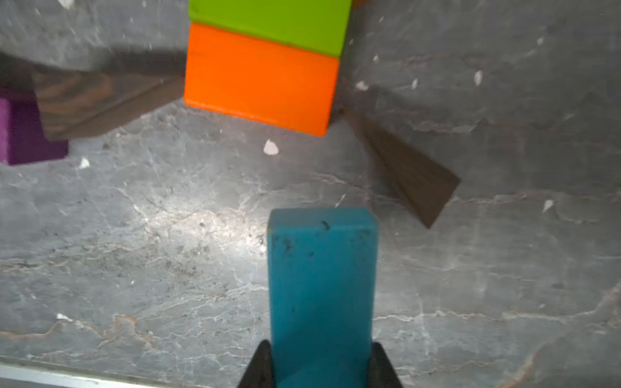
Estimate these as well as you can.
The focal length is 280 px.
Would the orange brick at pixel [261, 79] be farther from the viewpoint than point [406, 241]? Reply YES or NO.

NO.

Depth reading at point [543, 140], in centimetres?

14.3

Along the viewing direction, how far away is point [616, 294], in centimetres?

16.2

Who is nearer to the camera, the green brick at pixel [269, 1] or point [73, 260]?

green brick at pixel [269, 1]

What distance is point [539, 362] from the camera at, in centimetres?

17.4

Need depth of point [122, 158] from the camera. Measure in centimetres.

15.3

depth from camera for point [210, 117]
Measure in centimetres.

14.6

